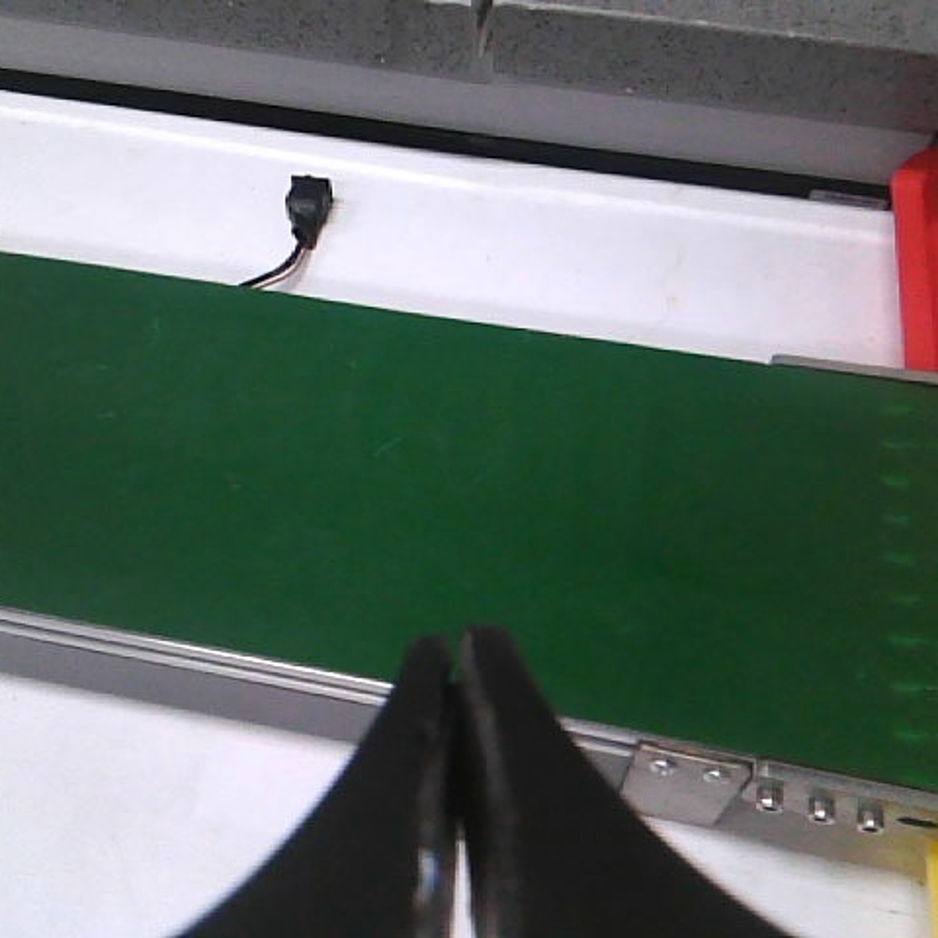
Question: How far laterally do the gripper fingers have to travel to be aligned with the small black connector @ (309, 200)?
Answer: Left by 7.8 cm.

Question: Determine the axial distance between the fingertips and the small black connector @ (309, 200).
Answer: 41.0 cm.

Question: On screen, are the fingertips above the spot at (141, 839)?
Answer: Yes.

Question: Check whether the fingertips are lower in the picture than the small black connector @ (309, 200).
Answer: Yes.

